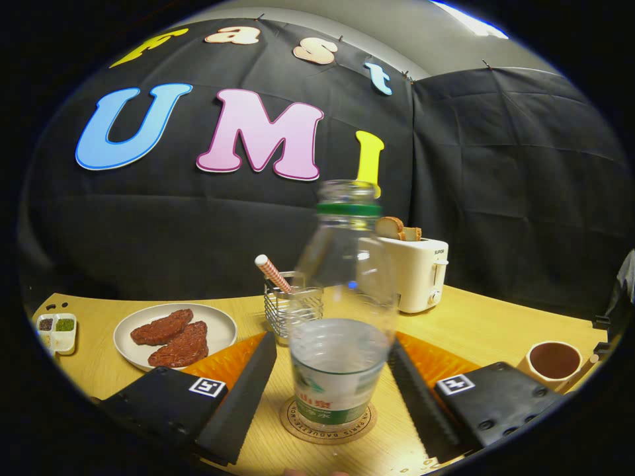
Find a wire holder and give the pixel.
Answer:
[287, 311]

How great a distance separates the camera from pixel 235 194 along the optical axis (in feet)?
1.522

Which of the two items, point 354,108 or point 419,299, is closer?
point 419,299

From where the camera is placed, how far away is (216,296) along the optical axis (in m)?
0.450

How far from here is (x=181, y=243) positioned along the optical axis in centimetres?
40.2

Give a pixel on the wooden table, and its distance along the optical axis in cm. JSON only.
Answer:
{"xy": [485, 324], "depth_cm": 30.1}

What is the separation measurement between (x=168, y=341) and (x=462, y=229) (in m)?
1.073

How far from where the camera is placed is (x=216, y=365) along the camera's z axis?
0.292ft

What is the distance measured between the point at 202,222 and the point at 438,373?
482 mm

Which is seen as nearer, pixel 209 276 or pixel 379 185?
pixel 209 276

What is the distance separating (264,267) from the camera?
221mm

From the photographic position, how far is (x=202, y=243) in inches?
16.91

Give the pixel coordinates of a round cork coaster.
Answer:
[301,427]

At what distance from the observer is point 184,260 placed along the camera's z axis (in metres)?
0.408

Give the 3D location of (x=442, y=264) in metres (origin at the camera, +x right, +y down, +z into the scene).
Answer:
(0.239, 0.058, 0.365)

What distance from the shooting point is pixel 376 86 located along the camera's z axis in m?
0.753

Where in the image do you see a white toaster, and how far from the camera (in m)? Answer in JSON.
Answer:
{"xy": [420, 271], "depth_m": 0.365}

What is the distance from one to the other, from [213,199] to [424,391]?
49.5 cm

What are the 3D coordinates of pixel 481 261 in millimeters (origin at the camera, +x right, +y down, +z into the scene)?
(707, 110, 741)

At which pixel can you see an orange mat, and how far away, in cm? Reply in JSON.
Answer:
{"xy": [433, 359], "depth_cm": 8.6}

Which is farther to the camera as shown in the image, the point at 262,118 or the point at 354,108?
the point at 354,108

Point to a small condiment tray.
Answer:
(57, 331)

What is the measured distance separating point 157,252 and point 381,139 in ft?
2.897
